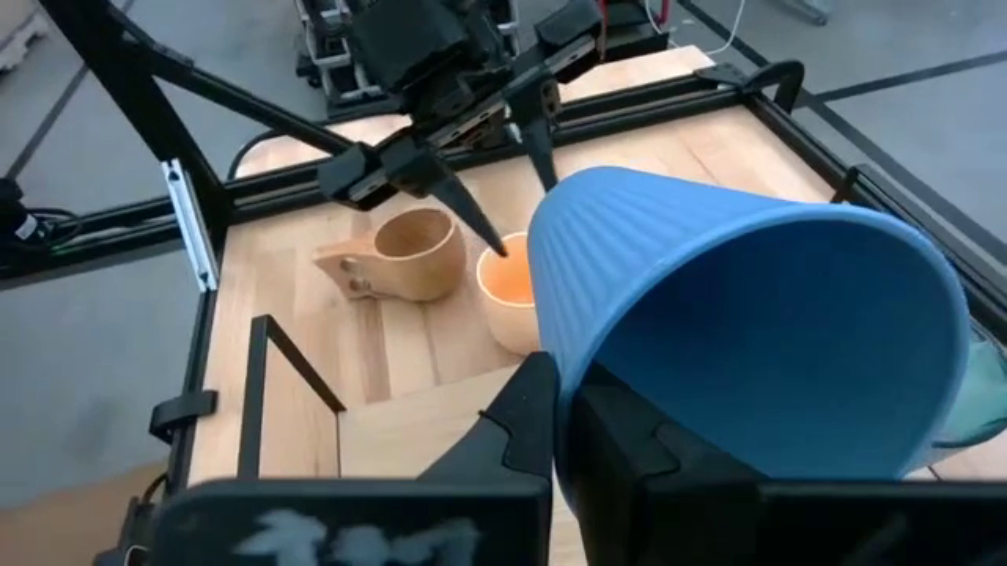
I need the width of the tan mug at (400, 261). A rough figure will do. Answer in a sentence. The estimated width of the tan mug at (400, 261) is 8 centimetres.
Depth-wise, which is further back, the blue cup at (771, 312) or the tan mug at (400, 261)? Answer in a sentence. Between the tan mug at (400, 261) and the blue cup at (771, 312), the one that lies farther from the camera is the tan mug.
